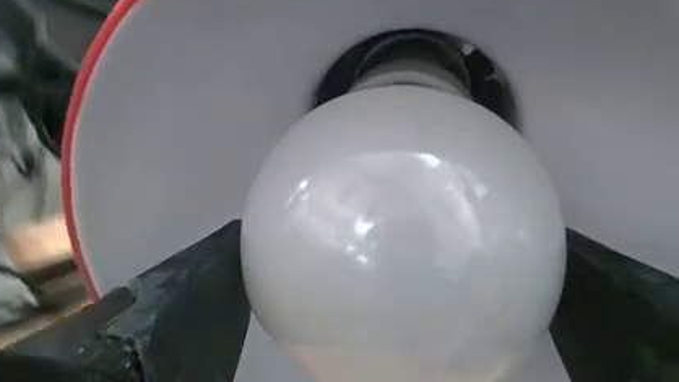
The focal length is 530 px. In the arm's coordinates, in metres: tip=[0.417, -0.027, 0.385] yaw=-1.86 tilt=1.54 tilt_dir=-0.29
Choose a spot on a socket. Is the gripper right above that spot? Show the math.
Socket: pixel (415, 56)
Where the gripper would land: (397, 246)
Offset right in the picture ~ 0.001 m
Offset up in the picture ~ 0.021 m
Picture right, in the arm's axes = (cos(yaw), sin(yaw)) = (cos(-1.86), sin(-1.86)) = (-0.285, -0.958)
Picture up, in the arm's axes = (-sin(yaw), cos(yaw)) = (0.958, -0.285)
Move = offset right * picture right + offset up * picture up = 0.001 * (-0.285, -0.958) + 0.021 * (0.958, -0.285) = (0.020, -0.007) m
New position = tip + move = (0.417, -0.027) + (0.020, -0.007) = (0.437, -0.034) m
Distance to move = sqrt(0.020**2 + (-0.007)**2) = 0.021 m
Lined up (within 0.02 m)? 0.021 >= 0.02, so no
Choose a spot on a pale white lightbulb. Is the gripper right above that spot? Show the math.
Pale white lightbulb: pixel (400, 244)
Where the gripper would land: (397, 246)
Offset right in the picture ~ -0.004 m
Offset up in the picture ~ -0.026 m
Picture right, in the arm's axes = (cos(yaw), sin(yaw)) = (cos(-1.86), sin(-1.86)) = (-0.285, -0.958)
Picture up, in the arm's axes = (-sin(yaw), cos(yaw)) = (0.958, -0.285)
Move = offset right * picture right + offset up * picture up = -0.004 * (-0.285, -0.958) + (-0.026) * (0.958, -0.285) = (-0.024, 0.011) m
New position = tip + move = (0.417, -0.027) + (-0.024, 0.011) = (0.393, -0.016) m
Distance to move = sqrt((-0.024)**2 + 0.011**2) = 0.026 m
Lined up (within 0.02 m)? 0.026 >= 0.02, so no
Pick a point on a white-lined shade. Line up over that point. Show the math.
White-lined shade: pixel (650, 90)
Where the gripper would land: (397, 246)
Offset right in the picture ~ 0.046 m
Offset up in the picture ~ 0.007 m
Picture right, in the arm's axes = (cos(yaw), sin(yaw)) = (cos(-1.86), sin(-1.86)) = (-0.285, -0.958)
Picture up, in the arm's axes = (-sin(yaw), cos(yaw)) = (0.958, -0.285)
Move = offset right * picture right + offset up * picture up = 0.046 * (-0.285, -0.958) + 0.007 * (0.958, -0.285) = (-0.006, -0.046) m
New position = tip + move = (0.417, -0.027) + (-0.006, -0.046) = (0.411, -0.073) m
Distance to move = sqrt((-0.006)**2 + (-0.046)**2) = 0.046 m
Lined up to begin with (within 0.02 m)? 0.046 >= 0.02, so no
